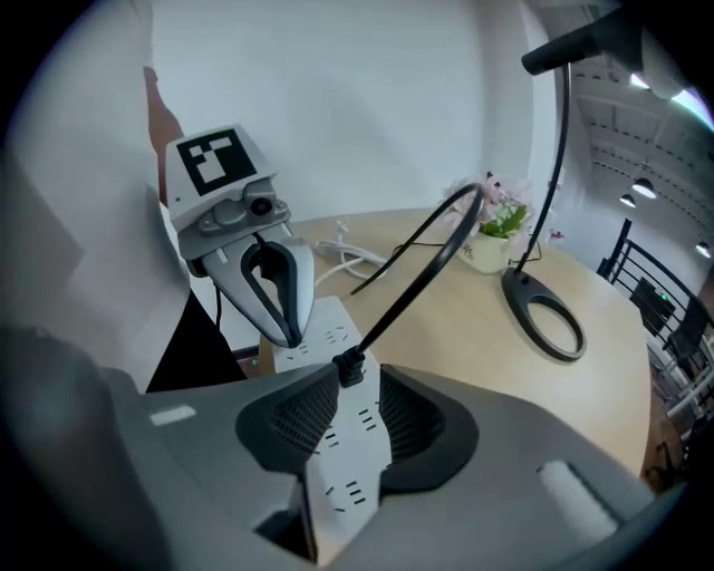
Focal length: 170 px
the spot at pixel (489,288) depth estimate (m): 0.27
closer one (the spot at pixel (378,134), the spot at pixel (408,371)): spot at pixel (408,371)
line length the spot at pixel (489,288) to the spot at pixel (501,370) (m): 0.17
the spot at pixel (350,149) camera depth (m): 0.55
